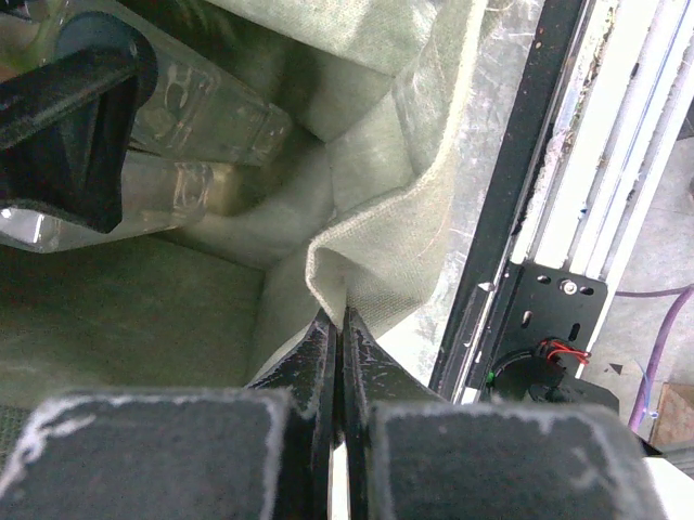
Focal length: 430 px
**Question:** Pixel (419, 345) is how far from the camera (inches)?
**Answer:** 14.4 inches

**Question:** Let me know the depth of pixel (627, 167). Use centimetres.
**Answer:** 32.3 centimetres

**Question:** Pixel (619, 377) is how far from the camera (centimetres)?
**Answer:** 37.0 centimetres

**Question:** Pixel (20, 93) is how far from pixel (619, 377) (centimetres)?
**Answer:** 44.2 centimetres

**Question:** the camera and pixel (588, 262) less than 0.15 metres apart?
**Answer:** no

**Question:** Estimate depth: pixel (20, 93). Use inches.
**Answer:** 4.4 inches

